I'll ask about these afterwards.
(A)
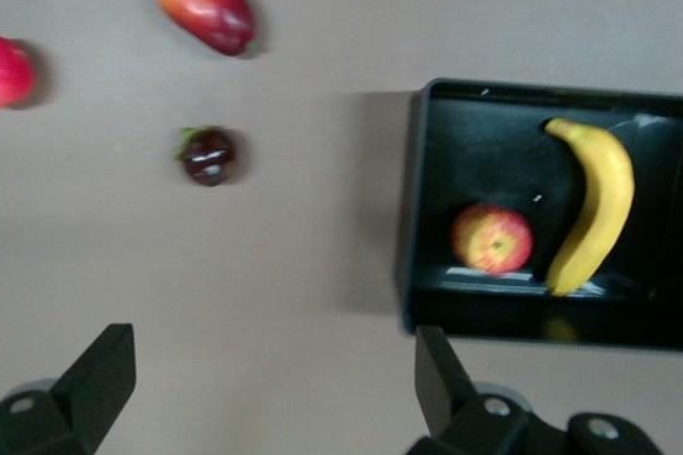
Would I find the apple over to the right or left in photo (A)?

Right.

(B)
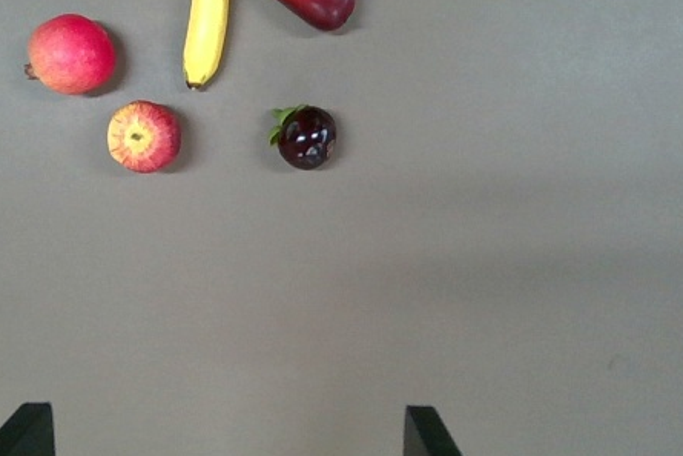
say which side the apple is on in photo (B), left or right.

Left.

